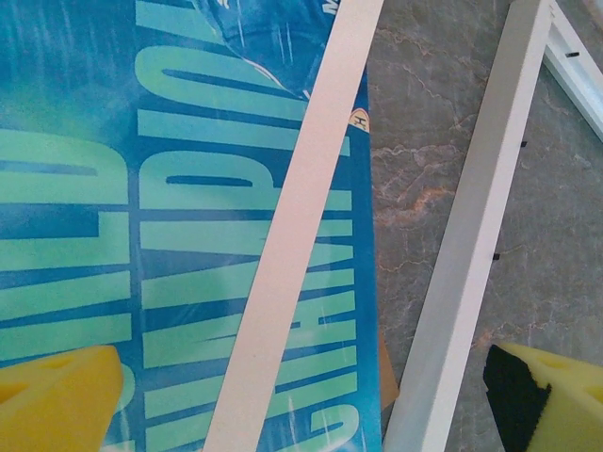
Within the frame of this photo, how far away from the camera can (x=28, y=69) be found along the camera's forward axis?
0.126m

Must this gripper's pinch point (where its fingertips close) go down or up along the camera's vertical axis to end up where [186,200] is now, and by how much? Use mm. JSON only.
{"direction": "up", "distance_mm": 46}

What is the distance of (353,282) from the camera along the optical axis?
0.196m

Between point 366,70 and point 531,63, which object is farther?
point 531,63

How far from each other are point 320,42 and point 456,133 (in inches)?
4.60

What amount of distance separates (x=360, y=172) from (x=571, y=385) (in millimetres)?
147

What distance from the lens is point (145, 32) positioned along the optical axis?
0.145 metres

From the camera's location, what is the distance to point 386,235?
212mm

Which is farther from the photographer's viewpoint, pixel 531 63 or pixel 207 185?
pixel 531 63

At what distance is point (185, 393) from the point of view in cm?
15.0

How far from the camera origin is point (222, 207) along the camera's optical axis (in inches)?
6.31

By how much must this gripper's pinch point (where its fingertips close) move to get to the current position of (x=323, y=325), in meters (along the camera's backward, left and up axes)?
(-0.092, -0.012, -0.015)

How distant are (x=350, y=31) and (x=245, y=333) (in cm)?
16.5

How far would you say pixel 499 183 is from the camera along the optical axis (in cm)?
23.1

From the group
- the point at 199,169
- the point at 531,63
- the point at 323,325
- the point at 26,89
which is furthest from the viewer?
the point at 531,63

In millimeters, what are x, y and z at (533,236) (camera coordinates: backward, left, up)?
(-297, -191, -8)

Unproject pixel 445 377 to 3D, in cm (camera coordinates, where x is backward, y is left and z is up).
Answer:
(-20.1, -8.1, -8.2)

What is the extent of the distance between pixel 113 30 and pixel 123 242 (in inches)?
3.17

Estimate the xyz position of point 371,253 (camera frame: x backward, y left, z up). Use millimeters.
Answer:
(-204, -41, -15)

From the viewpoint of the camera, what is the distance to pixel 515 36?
10.56 inches

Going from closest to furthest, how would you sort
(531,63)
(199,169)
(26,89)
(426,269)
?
(26,89)
(199,169)
(426,269)
(531,63)

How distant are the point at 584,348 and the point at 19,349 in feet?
1.389

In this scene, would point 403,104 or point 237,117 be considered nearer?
point 237,117

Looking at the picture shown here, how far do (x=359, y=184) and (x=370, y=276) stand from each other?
0.051 m

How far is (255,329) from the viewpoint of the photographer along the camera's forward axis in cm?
16.6

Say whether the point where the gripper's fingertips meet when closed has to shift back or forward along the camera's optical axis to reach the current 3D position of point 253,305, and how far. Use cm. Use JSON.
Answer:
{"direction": "forward", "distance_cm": 7.3}

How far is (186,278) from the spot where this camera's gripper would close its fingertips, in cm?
7.6
